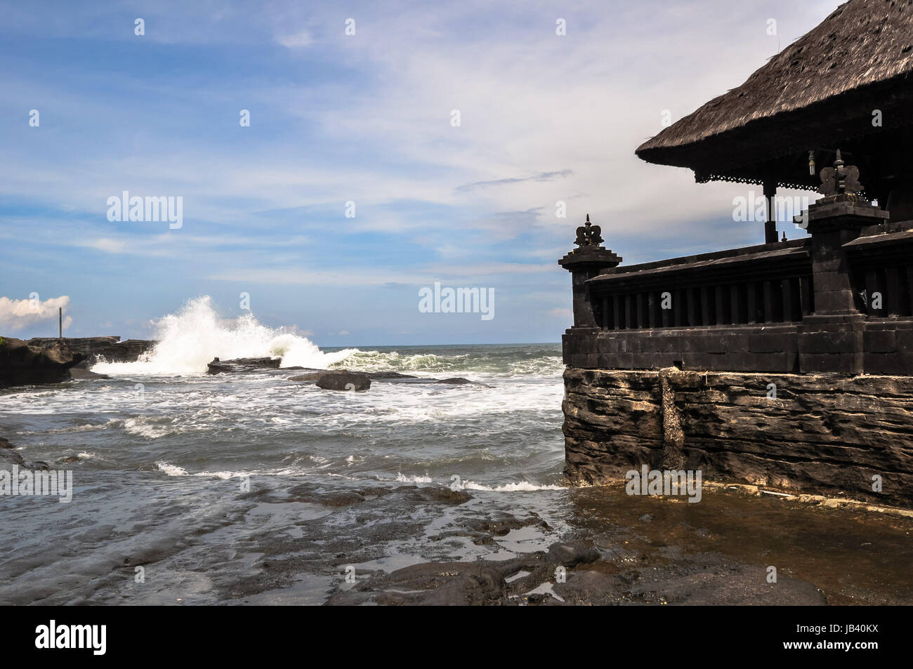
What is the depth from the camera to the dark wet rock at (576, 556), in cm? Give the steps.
Edges: (548, 554), (599, 555)
Actual size across the line of sight ≈ 38.4 cm
Apparent size = √((599 - 548)² + (555 - 554)²) = 51 px
Focal length ≈ 650 px
Distance = focal length · actual size / apparent size = 650 · 38.4 / 51 = 489.4 cm
